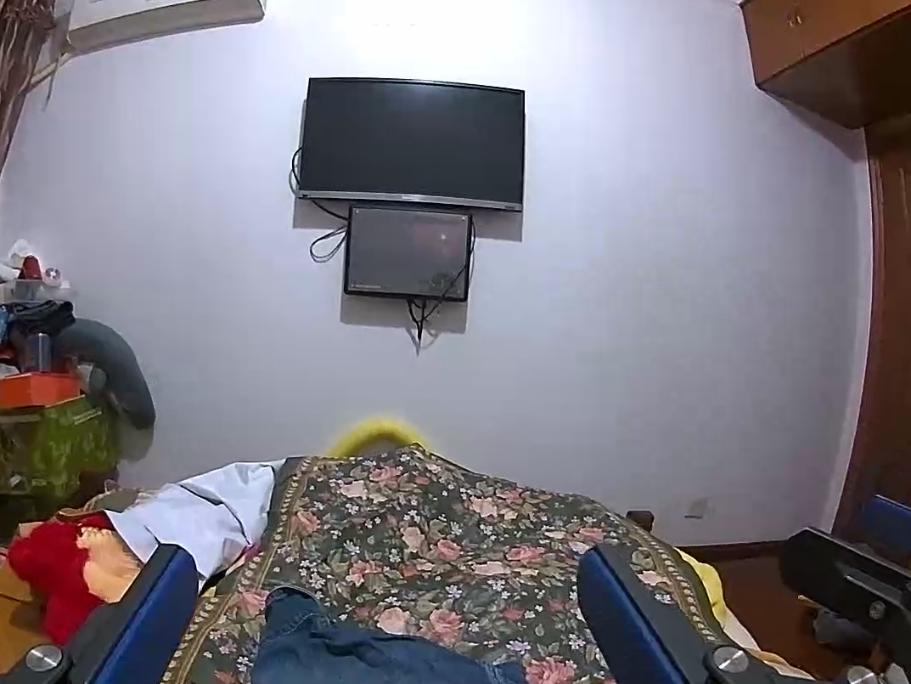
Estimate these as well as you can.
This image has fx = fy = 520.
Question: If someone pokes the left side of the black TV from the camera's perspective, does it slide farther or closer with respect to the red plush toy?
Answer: farther

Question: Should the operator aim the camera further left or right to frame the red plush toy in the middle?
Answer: left

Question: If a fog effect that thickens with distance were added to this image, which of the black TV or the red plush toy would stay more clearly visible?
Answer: the red plush toy

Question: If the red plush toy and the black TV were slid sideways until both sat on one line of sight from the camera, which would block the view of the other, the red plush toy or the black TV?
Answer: the red plush toy

